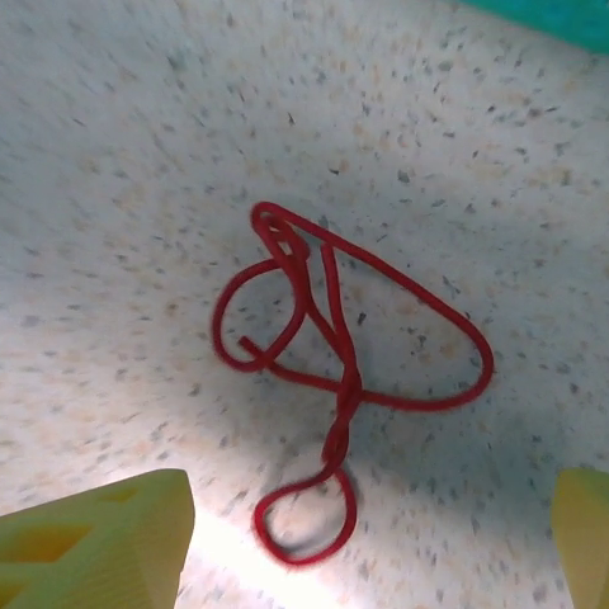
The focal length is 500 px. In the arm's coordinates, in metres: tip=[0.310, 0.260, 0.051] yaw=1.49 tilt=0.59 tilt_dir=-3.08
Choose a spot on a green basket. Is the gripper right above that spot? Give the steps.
Green basket: at (605, 26)
Spot straight below the gripper: (386, 456)
Offset right in the image ~ 0.057 m
Offset up in the image ~ 0.104 m
Image right, in the arm's axes = (cos(yaw), sin(yaw)) = (cos(1.49), sin(1.49)) = (0.081, 0.997)
Image up, in the arm's axes = (-sin(yaw), cos(yaw)) = (-0.997, 0.081)
Move = offset right * image right + offset up * image up = 0.057 * (0.081, 0.997) + 0.104 * (-0.997, 0.081) = (-0.099, 0.065) m
Goal = tip + move = (0.310, 0.260) + (-0.099, 0.065) = (0.211, 0.325) m
Distance to move = sqrt((-0.099)**2 + 0.065**2) = 0.118 m
Lined up (within 0.02 m)? 0.118 >= 0.02, so no
